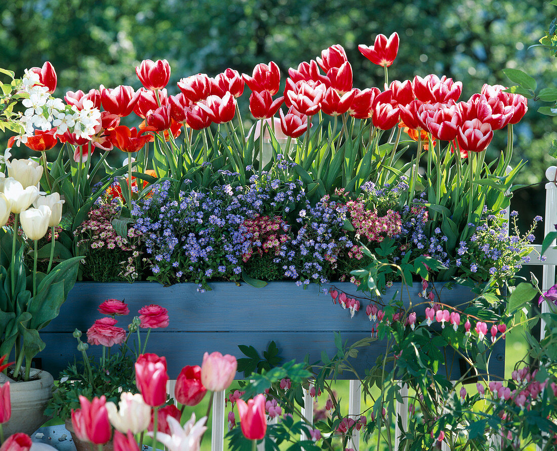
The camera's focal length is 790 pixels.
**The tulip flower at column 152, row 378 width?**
0.04 m

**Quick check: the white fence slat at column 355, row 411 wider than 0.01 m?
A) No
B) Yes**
B) Yes

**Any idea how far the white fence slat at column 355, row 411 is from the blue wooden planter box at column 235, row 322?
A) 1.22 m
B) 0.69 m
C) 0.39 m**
C) 0.39 m

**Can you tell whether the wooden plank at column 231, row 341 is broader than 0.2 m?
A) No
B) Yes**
A) No

